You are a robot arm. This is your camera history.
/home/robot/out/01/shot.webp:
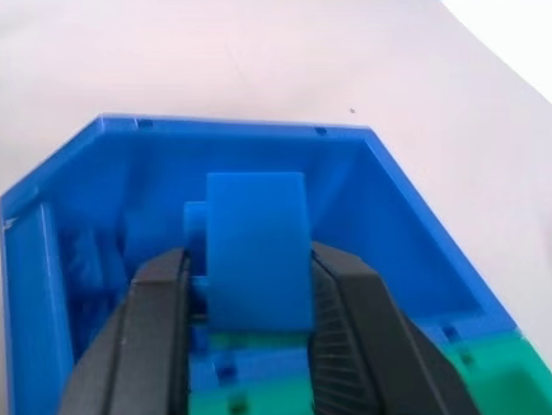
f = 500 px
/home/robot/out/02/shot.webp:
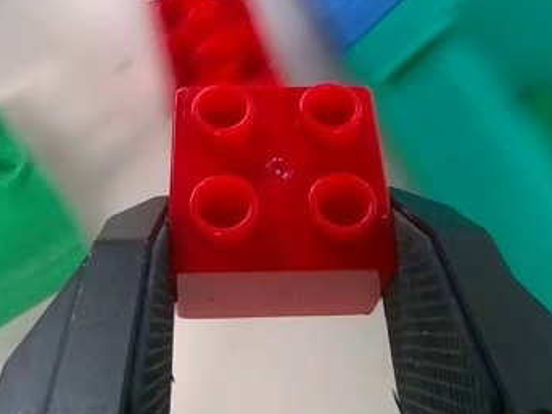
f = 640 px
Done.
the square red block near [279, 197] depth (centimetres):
9
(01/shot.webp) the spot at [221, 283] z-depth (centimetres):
8
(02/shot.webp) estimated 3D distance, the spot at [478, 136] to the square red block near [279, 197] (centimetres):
7
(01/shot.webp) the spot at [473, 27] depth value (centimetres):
74
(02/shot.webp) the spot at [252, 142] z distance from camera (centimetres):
10
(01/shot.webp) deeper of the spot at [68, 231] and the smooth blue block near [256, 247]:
spot at [68, 231]
